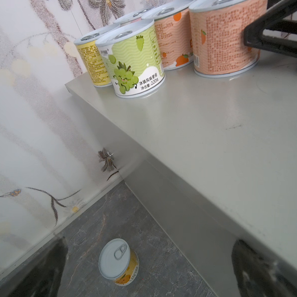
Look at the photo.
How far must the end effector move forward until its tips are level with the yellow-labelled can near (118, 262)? About 163 millimeters.
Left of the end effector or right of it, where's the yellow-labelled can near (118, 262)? I'm going with left.
